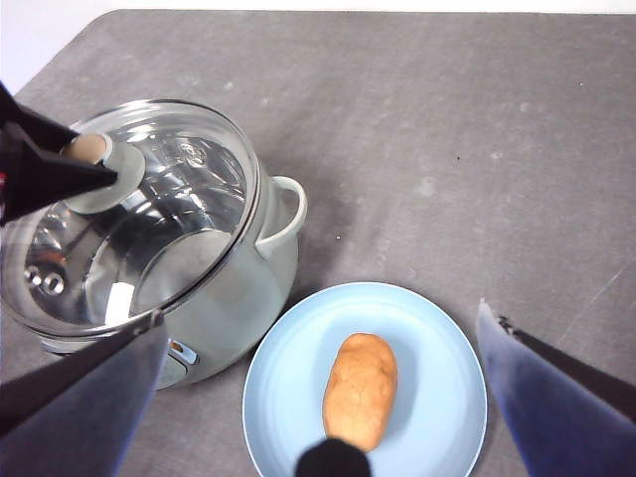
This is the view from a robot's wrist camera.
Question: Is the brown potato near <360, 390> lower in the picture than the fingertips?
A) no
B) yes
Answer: B)

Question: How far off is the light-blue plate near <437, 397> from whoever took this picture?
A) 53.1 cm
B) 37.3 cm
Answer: B)

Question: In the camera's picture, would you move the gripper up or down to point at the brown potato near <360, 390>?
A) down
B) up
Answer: A)

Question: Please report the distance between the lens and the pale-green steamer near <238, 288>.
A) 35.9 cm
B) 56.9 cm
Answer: A)

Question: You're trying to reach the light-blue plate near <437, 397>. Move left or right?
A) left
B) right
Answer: B)

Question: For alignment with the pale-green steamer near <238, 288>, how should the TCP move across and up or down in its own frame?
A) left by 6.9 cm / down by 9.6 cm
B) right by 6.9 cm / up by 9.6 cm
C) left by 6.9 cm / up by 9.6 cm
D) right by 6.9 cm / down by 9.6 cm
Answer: A)

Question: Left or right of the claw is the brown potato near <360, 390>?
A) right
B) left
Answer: A)

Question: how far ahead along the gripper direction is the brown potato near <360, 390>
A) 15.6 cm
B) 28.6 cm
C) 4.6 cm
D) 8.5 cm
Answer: A)

